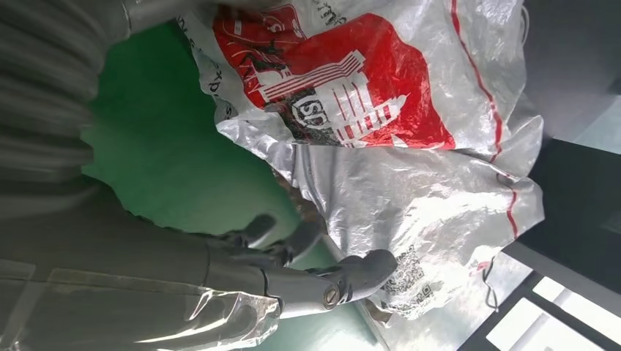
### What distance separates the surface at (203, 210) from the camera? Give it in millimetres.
279

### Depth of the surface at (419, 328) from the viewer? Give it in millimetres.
477

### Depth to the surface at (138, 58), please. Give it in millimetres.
213

